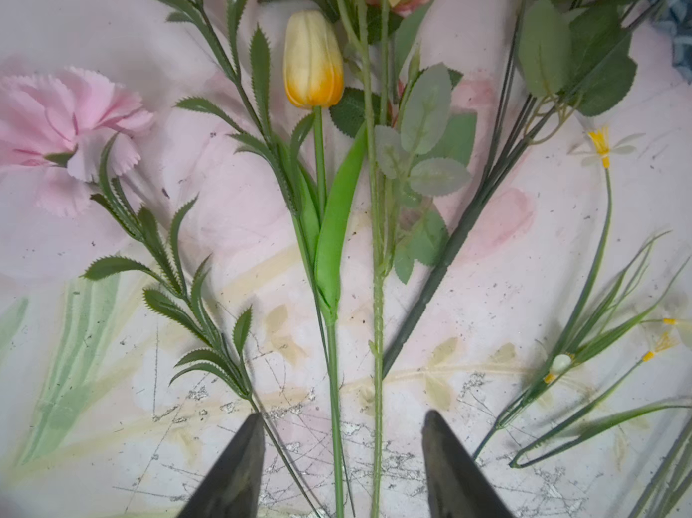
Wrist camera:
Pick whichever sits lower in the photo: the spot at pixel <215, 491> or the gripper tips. The spot at pixel <215, 491>.
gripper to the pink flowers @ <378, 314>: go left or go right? Right.
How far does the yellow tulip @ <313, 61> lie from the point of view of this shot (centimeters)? Roughly 17 centimeters.
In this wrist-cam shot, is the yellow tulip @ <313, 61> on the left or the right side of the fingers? Left.
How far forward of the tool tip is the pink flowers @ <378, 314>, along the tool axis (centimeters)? Roughly 10 centimeters.
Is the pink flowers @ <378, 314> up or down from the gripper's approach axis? Down.
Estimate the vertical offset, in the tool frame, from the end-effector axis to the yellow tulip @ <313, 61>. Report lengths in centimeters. 9 centimeters up.
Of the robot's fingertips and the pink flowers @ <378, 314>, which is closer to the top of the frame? The pink flowers @ <378, 314>.
